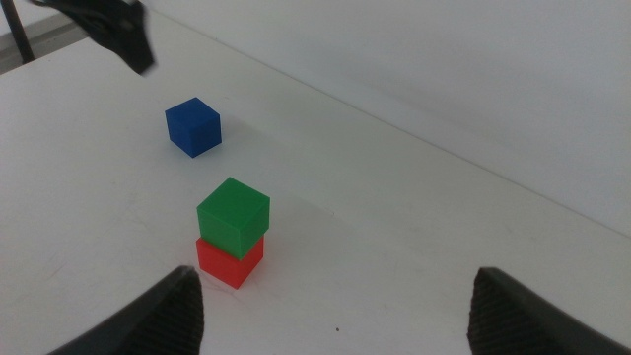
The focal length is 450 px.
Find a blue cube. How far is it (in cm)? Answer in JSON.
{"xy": [193, 123], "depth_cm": 59.7}
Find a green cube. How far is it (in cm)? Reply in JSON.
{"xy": [233, 211], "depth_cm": 42.8}
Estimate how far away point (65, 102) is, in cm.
67.9
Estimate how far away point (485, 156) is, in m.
0.666
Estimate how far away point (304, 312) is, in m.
0.483
